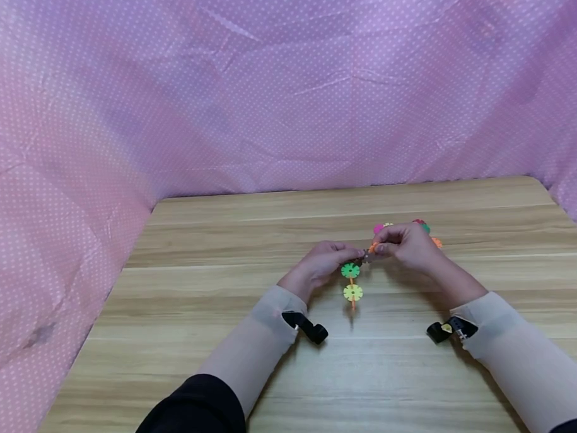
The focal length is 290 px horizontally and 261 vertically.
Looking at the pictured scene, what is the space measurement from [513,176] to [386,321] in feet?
1.786

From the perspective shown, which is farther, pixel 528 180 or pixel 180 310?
pixel 528 180

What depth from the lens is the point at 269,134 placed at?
26.65 inches

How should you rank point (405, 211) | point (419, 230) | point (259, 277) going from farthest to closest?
point (405, 211) > point (259, 277) > point (419, 230)

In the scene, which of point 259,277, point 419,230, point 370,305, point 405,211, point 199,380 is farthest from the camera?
point 405,211

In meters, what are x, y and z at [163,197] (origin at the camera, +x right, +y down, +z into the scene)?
(-0.351, -0.059, 0.829)

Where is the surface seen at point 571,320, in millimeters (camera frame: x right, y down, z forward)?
(463, 190, 467)

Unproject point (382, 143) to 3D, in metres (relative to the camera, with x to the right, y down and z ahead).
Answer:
(0.209, -0.179, 0.643)

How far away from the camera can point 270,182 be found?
794 millimetres

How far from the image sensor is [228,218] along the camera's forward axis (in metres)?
0.748

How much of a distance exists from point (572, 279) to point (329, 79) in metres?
0.604

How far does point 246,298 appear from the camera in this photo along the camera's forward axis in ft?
1.946

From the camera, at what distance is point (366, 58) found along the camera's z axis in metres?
0.507

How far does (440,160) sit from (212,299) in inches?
24.29

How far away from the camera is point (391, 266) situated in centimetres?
59.5

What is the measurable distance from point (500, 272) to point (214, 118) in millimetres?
679

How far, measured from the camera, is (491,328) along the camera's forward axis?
401mm

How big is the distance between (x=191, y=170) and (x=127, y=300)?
368 mm

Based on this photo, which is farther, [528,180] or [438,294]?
[528,180]

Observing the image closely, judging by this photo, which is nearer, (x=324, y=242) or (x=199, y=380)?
(x=199, y=380)

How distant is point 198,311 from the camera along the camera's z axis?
589mm

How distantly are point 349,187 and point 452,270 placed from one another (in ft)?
1.234

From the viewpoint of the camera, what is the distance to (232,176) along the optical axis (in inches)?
30.76
